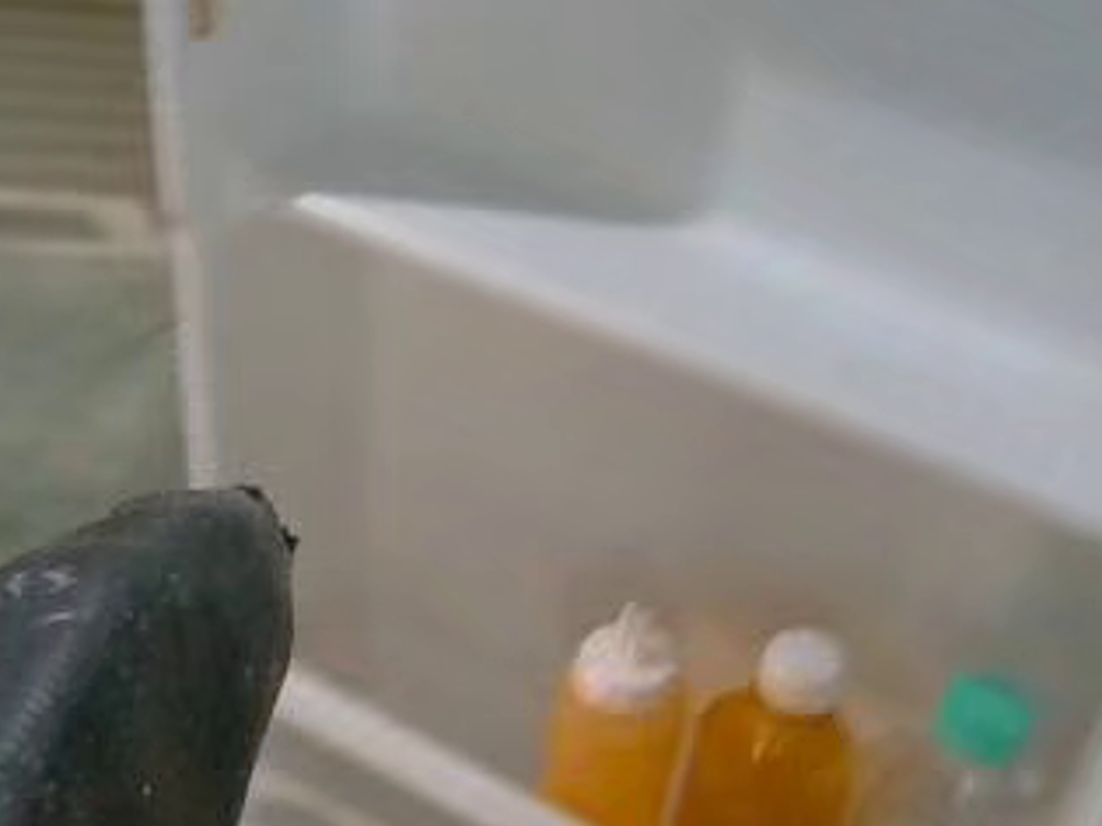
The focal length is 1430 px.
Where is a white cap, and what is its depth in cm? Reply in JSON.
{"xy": [802, 663], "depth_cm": 49.8}
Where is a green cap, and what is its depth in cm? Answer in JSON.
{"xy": [981, 726], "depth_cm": 47.7}
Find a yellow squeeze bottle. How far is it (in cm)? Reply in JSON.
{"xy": [617, 719], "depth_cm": 52.8}
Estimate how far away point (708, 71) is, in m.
0.433
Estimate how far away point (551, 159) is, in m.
0.461
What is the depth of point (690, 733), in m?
0.538
